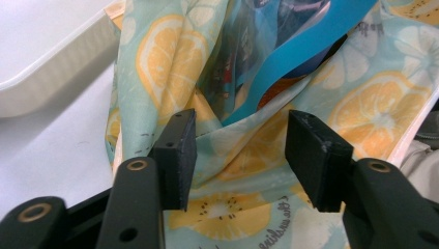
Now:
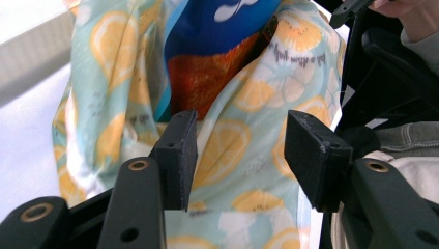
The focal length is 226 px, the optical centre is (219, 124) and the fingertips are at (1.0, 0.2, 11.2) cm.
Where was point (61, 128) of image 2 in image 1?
[114, 142]
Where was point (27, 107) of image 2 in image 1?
[76, 120]
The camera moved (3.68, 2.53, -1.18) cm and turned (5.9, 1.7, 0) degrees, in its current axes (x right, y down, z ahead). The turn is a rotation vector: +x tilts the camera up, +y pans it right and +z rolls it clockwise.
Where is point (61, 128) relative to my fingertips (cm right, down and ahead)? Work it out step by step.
Match in image 1: (114, 142)
Lens distortion: small
Without the rotation = (114, 142) rotated by (-5.9, -1.7, 0) degrees = (104, 166)
Parallax in x = 104 - 61 = 43 px
Pixels from centre = 104 - 219 = -115 px
Depth = (focal length × move right - pixels from centre × move ahead) / parallax = (226 × 3.68 - (-115) × (-1.18)) / 43 = (831.68 - 135.7) / 43 = 695.98 / 43 = 16.2 cm
Right of the camera ≈ -11.5 cm
Down from the camera ≈ 0.2 cm
Offset = (right, down, depth) - fingertips = (-11.5, 0.2, 16.2) - (1.0, 0.2, 11.2) = (-12.5, 0.0, 5.0) cm
Between the fingers? no
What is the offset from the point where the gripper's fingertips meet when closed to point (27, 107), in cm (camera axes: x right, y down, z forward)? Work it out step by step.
Match in image 1: (76, 120)
Lens distortion: small
Without the rotation = (76, 120) rotated by (-5.9, -1.7, 0) degrees = (66, 143)
Parallax in x = 66 - 27 = 39 px
Pixels from centre = 66 - 219 = -153 px
Depth = (focal length × move right - pixels from centre × move ahead) / parallax = (226 × 3.68 - (-153) × (-1.18)) / 39 = (831.68 - 180.54) / 39 = 651.14 / 39 = 16.7 cm
Right of the camera ≈ -14.4 cm
Down from the camera ≈ -1.3 cm
Offset = (right, down, depth) - fingertips = (-14.4, -1.3, 16.7) - (1.0, 0.2, 11.2) = (-15.4, -1.5, 5.5) cm
Between the fingers? no
